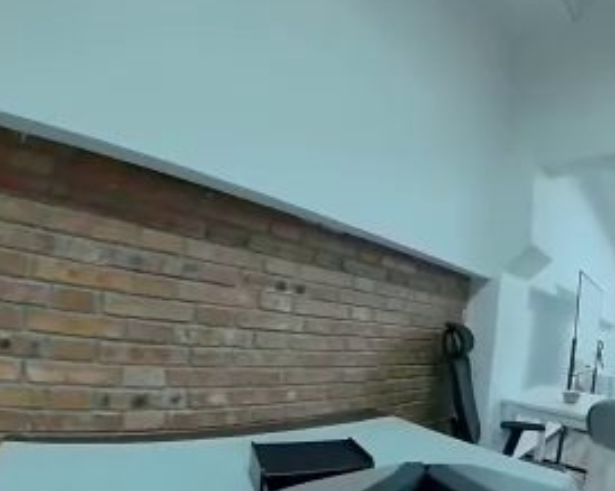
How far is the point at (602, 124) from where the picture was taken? Approximately 130.4 cm.
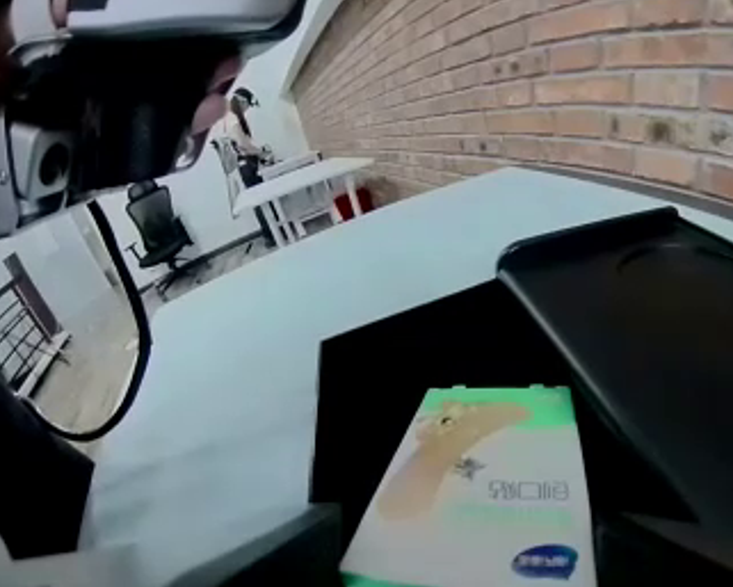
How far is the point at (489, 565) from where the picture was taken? Approximately 6.3 cm.
